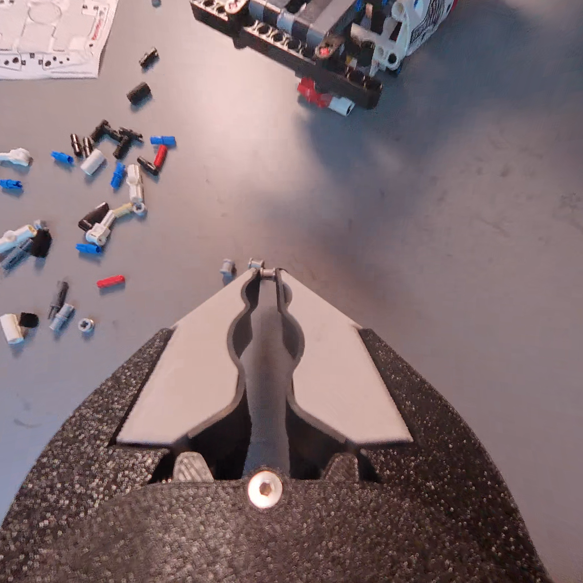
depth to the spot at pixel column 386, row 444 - 2.5 inches.
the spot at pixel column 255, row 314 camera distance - 6.4 inches.
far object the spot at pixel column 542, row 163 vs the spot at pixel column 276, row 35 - The spot at pixel column 542, row 163.
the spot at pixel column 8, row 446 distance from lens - 5.6 inches.
